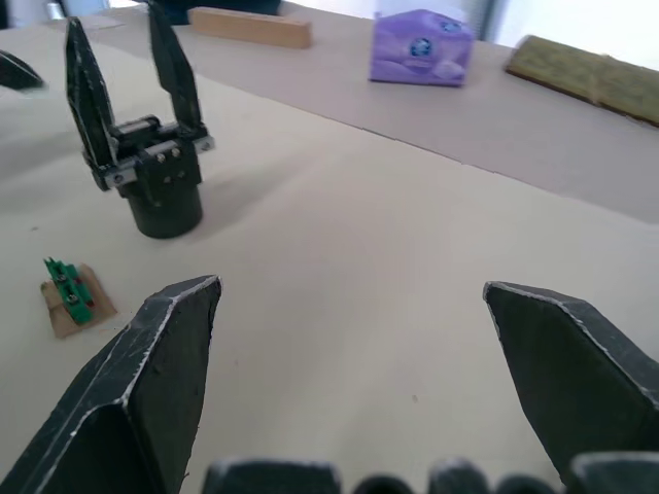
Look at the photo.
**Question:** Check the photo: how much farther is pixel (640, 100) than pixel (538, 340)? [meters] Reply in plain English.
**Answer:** That's about 0.341 metres.

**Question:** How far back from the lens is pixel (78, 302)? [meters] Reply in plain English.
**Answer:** Close to 0.216 metres.

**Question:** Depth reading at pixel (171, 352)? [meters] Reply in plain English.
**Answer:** 0.071 metres, roughly.

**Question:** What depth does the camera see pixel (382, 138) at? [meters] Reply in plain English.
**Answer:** It's roughly 0.386 metres from the lens.

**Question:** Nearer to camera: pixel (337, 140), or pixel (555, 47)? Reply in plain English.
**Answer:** It looks like pixel (337, 140) is nearer.

